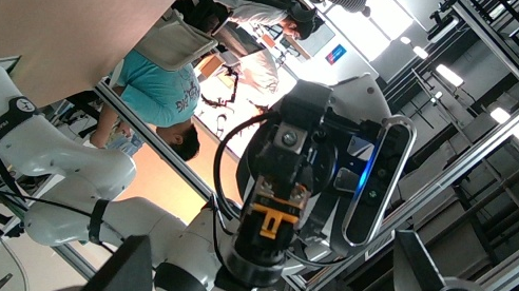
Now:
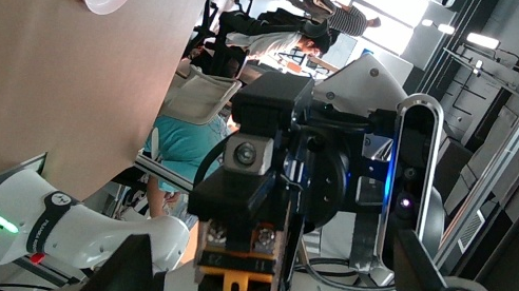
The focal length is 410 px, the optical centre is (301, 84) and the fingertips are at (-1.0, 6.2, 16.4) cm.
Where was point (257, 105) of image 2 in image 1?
[299, 106]
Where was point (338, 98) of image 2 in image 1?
[338, 104]
